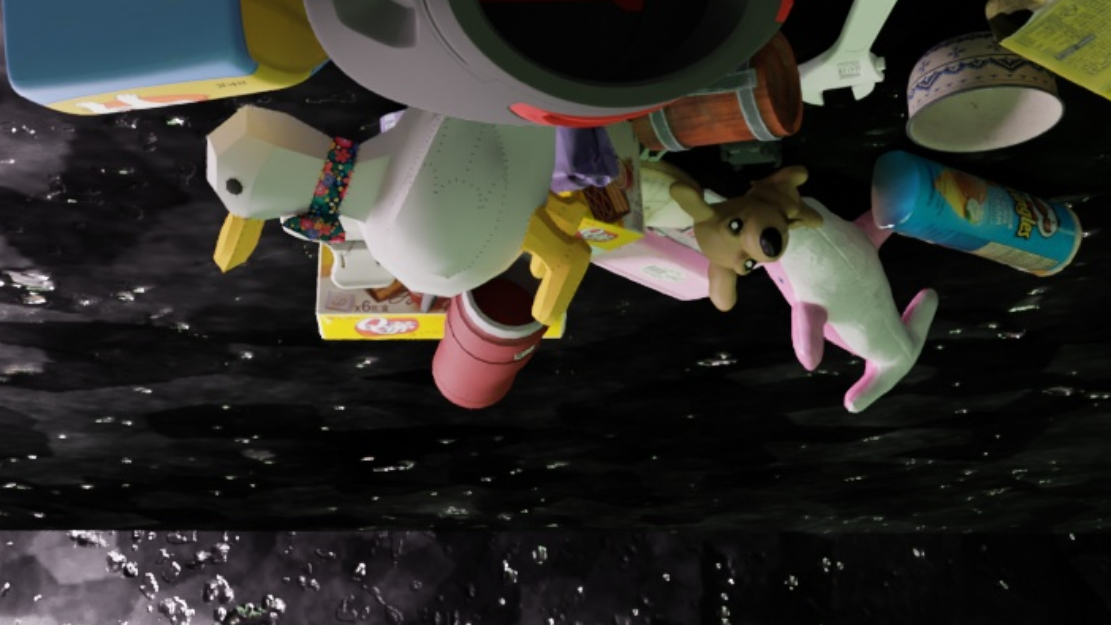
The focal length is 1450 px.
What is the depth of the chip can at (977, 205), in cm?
133.1
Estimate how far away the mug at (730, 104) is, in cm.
106.2
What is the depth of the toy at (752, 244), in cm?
126.9
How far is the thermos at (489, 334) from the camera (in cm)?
125.2
